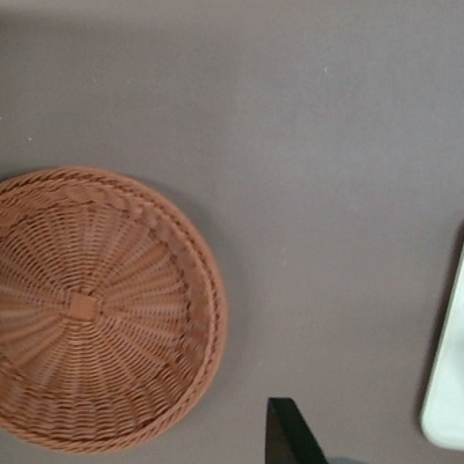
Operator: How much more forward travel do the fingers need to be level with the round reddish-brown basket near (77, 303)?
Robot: Around 37.5 centimetres forward.
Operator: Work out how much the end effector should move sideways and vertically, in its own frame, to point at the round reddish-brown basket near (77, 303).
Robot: You'd move 6.6 centimetres left and 8.0 centimetres down.
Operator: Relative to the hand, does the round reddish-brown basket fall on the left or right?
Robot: I'm going with left.
